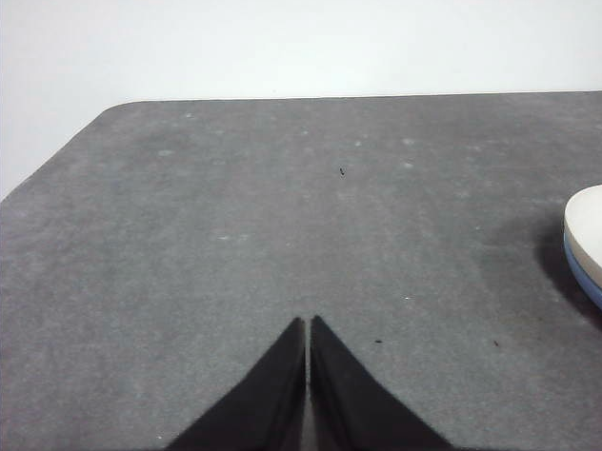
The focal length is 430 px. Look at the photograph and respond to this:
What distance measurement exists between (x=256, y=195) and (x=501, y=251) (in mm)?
229

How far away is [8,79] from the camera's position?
2.169 feet

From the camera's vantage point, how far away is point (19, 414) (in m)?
0.233

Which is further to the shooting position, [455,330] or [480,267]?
[480,267]

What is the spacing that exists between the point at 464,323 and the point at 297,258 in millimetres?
132

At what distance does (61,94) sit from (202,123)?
9.75 inches

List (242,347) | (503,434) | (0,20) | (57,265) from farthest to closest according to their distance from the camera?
(0,20) > (57,265) > (242,347) > (503,434)

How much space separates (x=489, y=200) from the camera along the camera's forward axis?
1.371 ft

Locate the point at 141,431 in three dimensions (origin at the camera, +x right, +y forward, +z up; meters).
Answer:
(-0.082, 0.224, -0.106)

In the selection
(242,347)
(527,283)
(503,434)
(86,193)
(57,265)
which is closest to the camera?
(503,434)

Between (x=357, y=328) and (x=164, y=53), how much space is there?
553 mm

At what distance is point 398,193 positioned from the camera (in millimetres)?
432

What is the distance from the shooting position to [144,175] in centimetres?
47.5

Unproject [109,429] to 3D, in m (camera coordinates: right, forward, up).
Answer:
(-0.099, 0.225, -0.105)

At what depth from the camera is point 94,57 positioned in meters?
0.654

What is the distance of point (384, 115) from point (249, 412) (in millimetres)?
598

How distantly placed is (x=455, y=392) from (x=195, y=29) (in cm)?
60.2

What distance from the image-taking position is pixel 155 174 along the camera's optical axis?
1.565 ft

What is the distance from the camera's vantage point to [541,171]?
1.530 feet

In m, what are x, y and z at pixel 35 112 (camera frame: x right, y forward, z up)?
(-0.417, 0.690, 0.178)

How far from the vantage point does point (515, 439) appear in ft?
0.707

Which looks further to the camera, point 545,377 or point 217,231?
point 217,231

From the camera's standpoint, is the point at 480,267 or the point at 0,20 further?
the point at 0,20
